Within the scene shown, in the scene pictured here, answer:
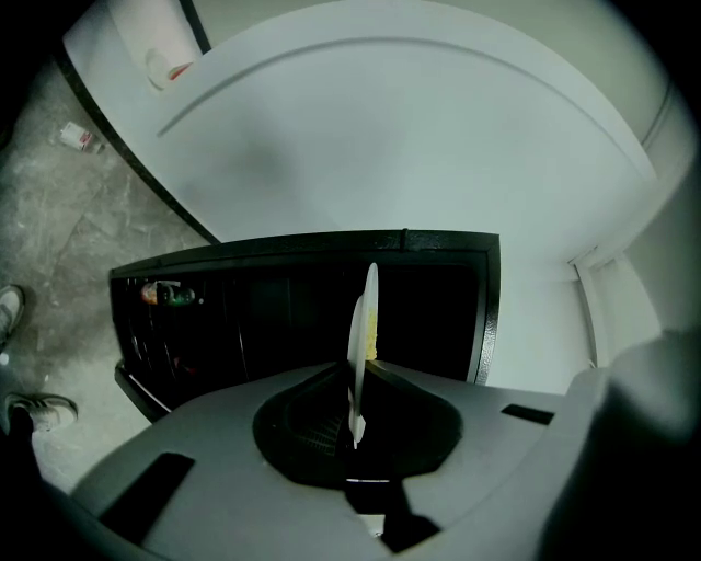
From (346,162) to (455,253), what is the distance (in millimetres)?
371

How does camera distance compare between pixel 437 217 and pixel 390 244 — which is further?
pixel 437 217

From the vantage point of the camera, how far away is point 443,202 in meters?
0.452

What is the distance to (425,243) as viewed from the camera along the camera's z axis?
15.2 centimetres

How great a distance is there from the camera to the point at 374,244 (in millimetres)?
152

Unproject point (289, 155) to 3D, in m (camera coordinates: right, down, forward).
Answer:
(-0.158, -0.319, 0.347)

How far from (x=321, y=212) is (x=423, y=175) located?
0.314 m

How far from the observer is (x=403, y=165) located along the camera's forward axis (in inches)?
14.79

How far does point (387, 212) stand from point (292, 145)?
1.062ft

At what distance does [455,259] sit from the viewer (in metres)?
0.148

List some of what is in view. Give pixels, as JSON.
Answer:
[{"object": "plate", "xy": [363, 329]}]

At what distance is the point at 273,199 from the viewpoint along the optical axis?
43.9 centimetres

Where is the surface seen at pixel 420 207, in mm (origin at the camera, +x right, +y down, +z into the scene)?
(213, -228, 472)

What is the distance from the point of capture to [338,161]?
0.367 metres

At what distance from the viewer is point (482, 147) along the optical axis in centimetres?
29.9

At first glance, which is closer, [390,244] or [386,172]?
[390,244]

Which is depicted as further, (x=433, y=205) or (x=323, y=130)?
(x=433, y=205)

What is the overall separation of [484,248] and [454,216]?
1.463 feet
